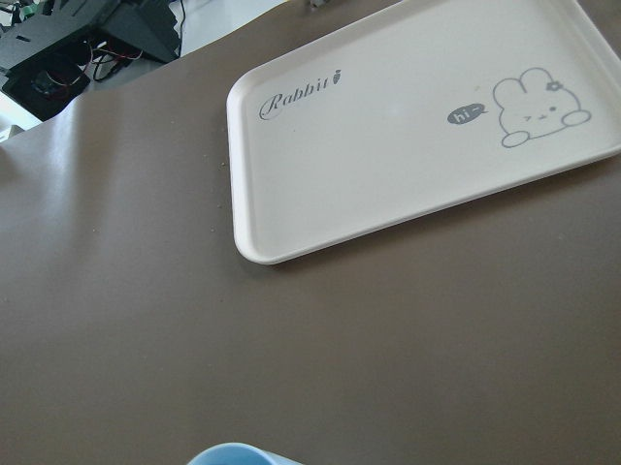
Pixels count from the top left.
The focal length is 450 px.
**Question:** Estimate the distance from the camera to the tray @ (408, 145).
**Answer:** about 361mm

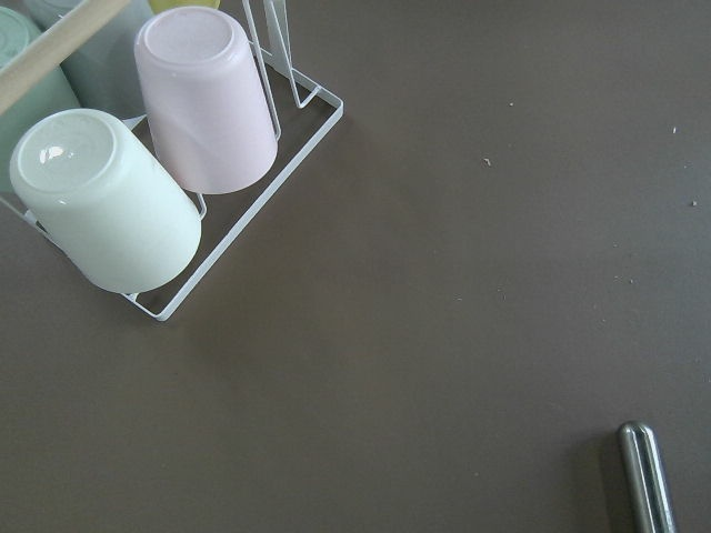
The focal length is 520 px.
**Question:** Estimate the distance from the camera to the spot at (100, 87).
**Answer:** about 309mm

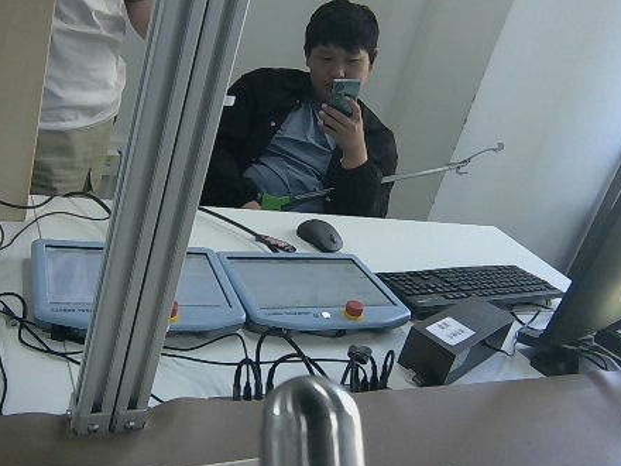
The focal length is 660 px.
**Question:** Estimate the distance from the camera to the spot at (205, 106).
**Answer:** about 485mm

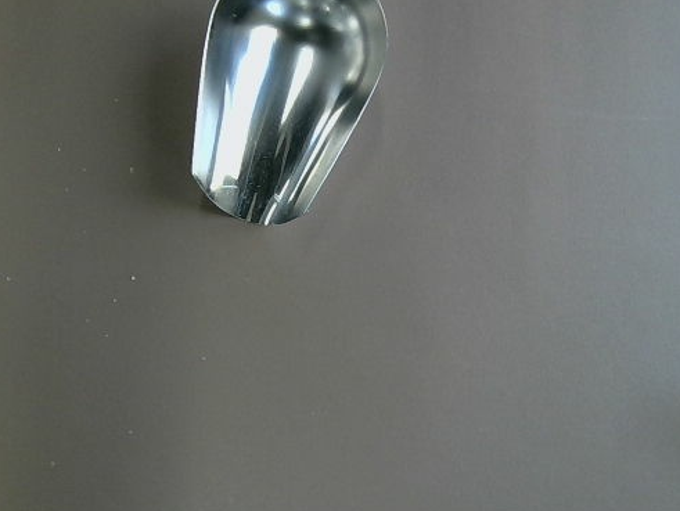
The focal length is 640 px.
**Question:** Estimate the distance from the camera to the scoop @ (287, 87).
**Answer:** about 363mm

